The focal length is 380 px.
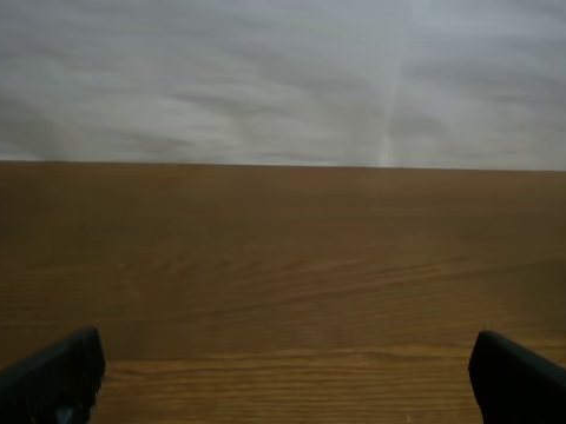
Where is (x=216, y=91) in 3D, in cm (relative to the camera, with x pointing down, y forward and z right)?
(-18.3, 57.9, -10.1)

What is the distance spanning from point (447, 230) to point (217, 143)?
1.211 ft

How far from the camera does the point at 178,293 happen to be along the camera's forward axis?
361 millimetres

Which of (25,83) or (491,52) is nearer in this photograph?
(25,83)

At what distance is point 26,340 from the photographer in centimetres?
30.1

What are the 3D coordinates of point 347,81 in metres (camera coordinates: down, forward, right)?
(-0.202, 0.592, 0.100)

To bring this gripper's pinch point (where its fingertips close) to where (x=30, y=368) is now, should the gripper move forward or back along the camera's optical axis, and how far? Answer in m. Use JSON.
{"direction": "back", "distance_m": 0.022}

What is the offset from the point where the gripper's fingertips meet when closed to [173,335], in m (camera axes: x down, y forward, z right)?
(0.067, 0.221, -0.091)

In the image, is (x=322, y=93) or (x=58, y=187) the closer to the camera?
(x=58, y=187)

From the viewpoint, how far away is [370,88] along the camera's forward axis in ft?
1.972

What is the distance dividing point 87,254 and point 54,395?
355 millimetres

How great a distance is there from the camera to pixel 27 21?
1.661ft

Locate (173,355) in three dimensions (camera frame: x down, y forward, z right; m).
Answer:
(0.113, 0.300, -0.086)

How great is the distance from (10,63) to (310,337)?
0.551 meters

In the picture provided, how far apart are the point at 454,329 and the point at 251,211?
275 mm

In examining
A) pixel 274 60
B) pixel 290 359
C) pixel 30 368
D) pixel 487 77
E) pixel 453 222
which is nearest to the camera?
pixel 30 368

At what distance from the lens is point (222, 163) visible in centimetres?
63.5

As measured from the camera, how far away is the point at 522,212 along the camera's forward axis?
559mm

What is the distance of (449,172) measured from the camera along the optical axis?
671mm

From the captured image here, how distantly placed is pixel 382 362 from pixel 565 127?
618 millimetres

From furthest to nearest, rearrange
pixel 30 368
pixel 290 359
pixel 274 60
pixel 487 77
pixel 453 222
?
pixel 487 77, pixel 274 60, pixel 453 222, pixel 290 359, pixel 30 368

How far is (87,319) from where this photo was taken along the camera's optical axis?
0.325 m

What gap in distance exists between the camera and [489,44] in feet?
1.924

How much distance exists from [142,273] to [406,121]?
1.570 ft

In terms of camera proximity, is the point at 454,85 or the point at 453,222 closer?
the point at 453,222

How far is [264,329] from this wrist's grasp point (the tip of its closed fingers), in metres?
0.243

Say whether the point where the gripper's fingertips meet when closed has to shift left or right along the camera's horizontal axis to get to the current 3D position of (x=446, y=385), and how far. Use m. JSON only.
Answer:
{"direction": "right", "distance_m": 0.126}
